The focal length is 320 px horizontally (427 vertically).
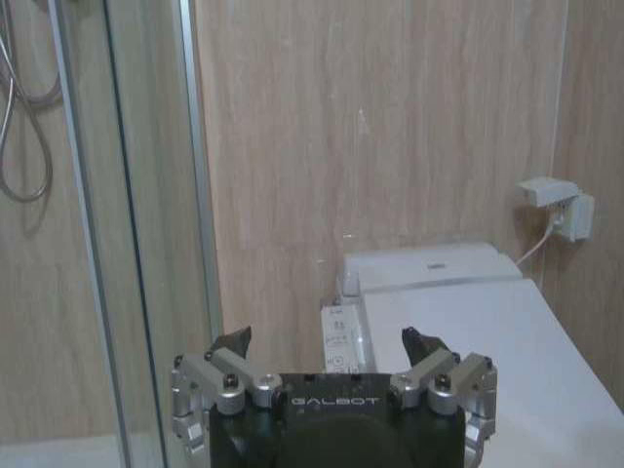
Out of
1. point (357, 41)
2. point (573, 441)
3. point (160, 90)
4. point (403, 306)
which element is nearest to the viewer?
point (573, 441)

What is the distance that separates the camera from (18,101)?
863 mm

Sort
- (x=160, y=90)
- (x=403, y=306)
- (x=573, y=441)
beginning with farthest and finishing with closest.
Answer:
(x=160, y=90), (x=403, y=306), (x=573, y=441)

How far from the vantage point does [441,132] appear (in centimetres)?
97.2

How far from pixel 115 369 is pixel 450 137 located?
0.971 m

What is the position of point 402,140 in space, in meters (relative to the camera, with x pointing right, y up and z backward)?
(0.272, 0.219, -0.965)

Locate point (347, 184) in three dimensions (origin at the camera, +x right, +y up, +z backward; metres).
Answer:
(0.104, 0.117, -0.963)

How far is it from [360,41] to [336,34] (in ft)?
0.229

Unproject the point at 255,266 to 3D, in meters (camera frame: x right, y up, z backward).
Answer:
(-0.175, -0.070, -0.959)

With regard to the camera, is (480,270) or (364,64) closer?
(480,270)

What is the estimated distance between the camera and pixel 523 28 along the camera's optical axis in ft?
3.090

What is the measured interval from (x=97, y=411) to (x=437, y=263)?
3.545 feet

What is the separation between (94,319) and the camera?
0.958m

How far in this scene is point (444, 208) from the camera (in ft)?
3.302

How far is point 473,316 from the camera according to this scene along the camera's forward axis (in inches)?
25.01

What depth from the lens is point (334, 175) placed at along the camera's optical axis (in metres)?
0.955

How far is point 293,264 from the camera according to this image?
3.174 ft

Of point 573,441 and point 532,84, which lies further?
point 532,84

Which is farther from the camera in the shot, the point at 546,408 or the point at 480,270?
the point at 480,270

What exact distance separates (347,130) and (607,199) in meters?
0.715

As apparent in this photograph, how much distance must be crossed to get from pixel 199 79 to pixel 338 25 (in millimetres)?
412

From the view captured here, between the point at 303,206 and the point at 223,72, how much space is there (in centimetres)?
36.5

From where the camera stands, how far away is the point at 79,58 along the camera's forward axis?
442 millimetres
